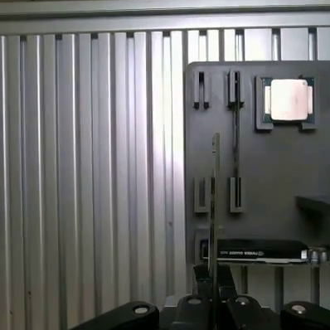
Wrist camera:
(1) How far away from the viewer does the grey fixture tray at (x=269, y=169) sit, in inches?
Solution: From the viewpoint of this photo, the grey fixture tray at (x=269, y=169) is 13.4 in away.
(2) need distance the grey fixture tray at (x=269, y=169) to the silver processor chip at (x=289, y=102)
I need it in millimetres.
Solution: Straight-line distance, the grey fixture tray at (x=269, y=169) to the silver processor chip at (x=289, y=102): 72 mm.
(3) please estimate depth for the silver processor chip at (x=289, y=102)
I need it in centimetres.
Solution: The distance from the camera to the silver processor chip at (x=289, y=102) is 32.8 cm.
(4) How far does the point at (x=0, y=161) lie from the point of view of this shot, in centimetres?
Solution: The point at (x=0, y=161) appears at a camera distance of 37.5 cm.
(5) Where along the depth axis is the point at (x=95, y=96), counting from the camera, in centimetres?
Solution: From where the picture was taken, the point at (x=95, y=96) is about 37.3 cm away.
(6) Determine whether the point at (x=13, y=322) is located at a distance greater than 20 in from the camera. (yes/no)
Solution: no
